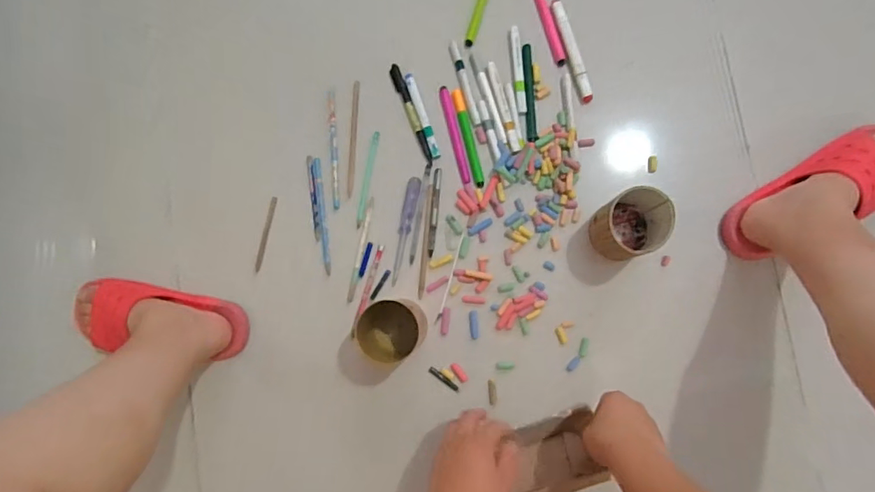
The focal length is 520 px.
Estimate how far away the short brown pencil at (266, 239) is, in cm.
72.5
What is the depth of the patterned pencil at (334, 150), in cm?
74.2
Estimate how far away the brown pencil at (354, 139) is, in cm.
74.1
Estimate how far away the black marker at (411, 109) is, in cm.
73.5
